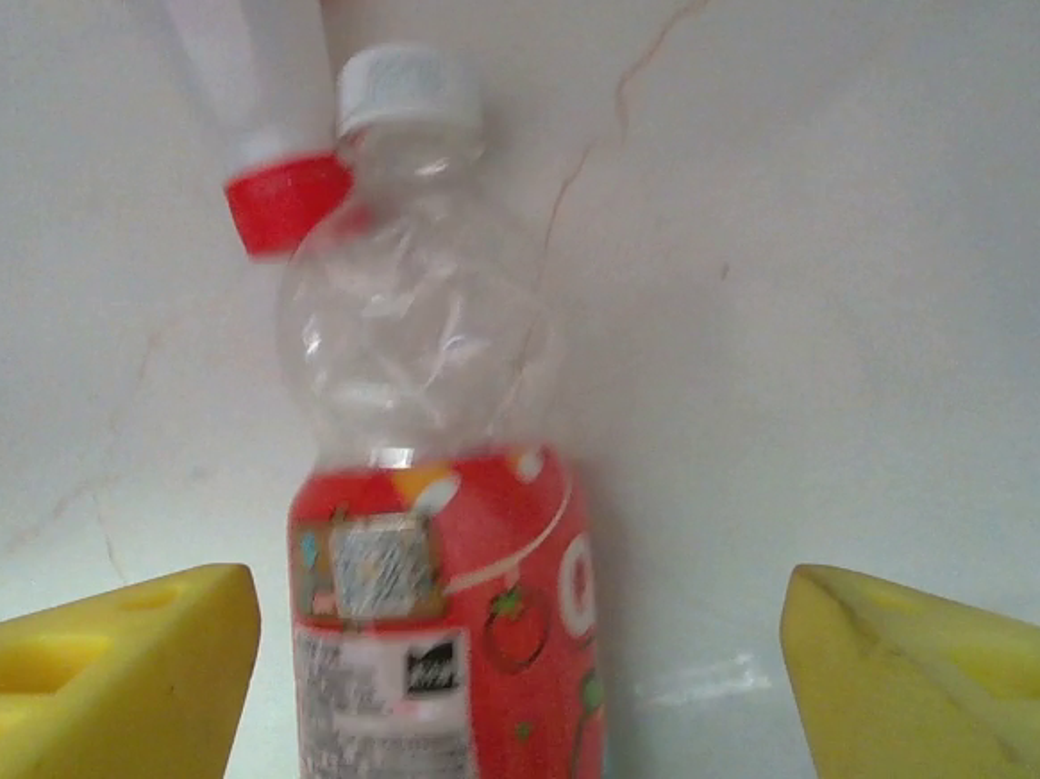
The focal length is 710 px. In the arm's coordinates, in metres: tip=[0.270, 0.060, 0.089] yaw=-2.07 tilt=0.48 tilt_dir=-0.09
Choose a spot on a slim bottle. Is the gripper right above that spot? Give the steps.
Slim bottle: at (229, 65)
Going straight down, the gripper lands at: (553, 540)
Offset right in the picture: about -0.071 m
Offset up in the picture: about 0.092 m
Picture right, in the arm's axes = (cos(yaw), sin(yaw)) = (cos(-2.07), sin(-2.07)) = (-0.479, -0.878)
Picture up, in the arm's axes = (-sin(yaw), cos(yaw)) = (0.878, -0.479)
Move = offset right * picture right + offset up * picture up = -0.071 * (-0.479, -0.878) + 0.092 * (0.878, -0.479) = (0.115, 0.018) m
New position = tip + move = (0.270, 0.060) + (0.115, 0.018) = (0.385, 0.078) m
Distance to move = sqrt(0.115^2 + 0.018^2) = 0.116 m
Lined up (within 0.02 m)? 0.116 >= 0.02, so no
